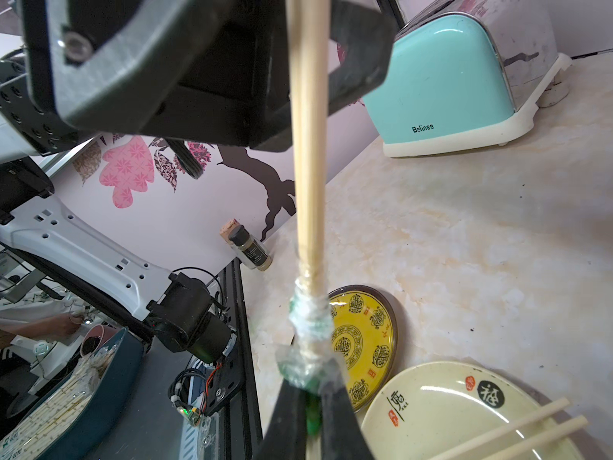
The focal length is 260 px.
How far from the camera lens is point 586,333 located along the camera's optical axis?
0.627ft

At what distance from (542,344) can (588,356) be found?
25 millimetres

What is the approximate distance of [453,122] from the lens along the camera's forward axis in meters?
0.393

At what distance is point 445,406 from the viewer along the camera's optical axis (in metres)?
0.213

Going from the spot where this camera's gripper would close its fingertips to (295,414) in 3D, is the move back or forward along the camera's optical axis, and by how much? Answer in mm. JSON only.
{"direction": "back", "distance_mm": 29}

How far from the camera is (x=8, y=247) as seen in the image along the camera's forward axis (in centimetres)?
32.9

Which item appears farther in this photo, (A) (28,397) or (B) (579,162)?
(A) (28,397)

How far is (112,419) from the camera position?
1.742 ft

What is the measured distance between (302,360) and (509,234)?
0.309 m

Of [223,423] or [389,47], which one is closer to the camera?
[389,47]

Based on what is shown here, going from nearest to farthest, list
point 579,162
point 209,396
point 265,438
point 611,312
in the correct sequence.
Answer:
point 265,438 < point 611,312 < point 579,162 < point 209,396

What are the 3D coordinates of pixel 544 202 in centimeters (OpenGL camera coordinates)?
(26.6, 2.8, -27.8)

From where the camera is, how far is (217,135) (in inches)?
4.62

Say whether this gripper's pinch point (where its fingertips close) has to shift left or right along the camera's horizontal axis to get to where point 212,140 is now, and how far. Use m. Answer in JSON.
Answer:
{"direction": "left", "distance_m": 0.046}

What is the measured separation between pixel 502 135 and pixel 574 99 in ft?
0.383

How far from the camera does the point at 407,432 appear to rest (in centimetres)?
21.9

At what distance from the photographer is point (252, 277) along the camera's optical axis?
24.23 inches

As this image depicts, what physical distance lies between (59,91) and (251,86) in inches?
2.75

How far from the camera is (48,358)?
100.8 cm

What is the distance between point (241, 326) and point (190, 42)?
0.499 m

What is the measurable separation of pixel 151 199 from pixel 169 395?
423mm

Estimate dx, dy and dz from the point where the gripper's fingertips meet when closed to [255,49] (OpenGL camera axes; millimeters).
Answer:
(-27, 125, -20)

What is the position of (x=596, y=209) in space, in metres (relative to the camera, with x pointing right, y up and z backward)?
(0.282, 0.018, -0.241)

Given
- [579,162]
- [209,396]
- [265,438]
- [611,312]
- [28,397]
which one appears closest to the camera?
[265,438]

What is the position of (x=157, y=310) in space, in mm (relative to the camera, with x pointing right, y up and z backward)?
(-211, -105, -375)

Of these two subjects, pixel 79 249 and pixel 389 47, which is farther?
pixel 79 249

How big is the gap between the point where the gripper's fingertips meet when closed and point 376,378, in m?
0.204
